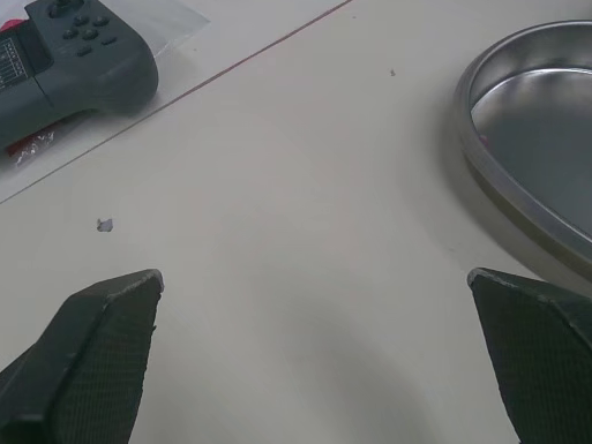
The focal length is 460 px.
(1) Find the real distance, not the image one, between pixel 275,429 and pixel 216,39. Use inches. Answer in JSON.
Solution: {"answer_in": 9.2}
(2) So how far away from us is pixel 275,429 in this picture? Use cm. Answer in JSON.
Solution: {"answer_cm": 14.5}
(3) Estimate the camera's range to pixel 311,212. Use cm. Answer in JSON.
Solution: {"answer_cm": 19.7}
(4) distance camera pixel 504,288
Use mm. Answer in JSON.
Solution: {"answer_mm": 86}
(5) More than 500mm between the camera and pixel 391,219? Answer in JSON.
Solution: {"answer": false}
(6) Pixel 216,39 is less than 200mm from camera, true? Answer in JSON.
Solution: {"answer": false}
